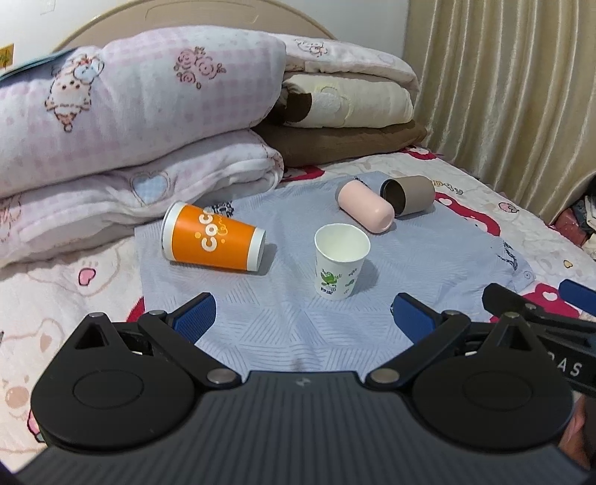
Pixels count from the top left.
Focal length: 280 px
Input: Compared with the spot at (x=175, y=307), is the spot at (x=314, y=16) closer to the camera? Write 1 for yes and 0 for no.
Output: 0
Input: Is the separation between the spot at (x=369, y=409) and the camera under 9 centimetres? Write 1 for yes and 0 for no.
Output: 1
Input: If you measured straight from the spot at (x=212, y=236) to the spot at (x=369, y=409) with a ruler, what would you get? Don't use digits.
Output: Thirty-three centimetres
